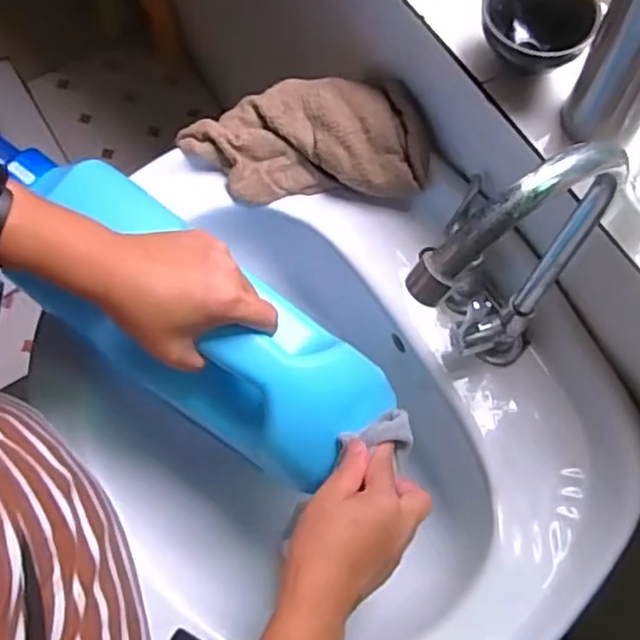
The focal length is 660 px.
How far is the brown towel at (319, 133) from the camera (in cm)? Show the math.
Endpoints: (177, 144), (430, 141)
Real size ≈ 24.5 cm
Size in pixels = sqrt((430 - 177)^2 + (144 - 141)^2) = 253 px
Distance = focal length * real size / size in pixels = 660 * 24.5 / 253 = 63.9 cm
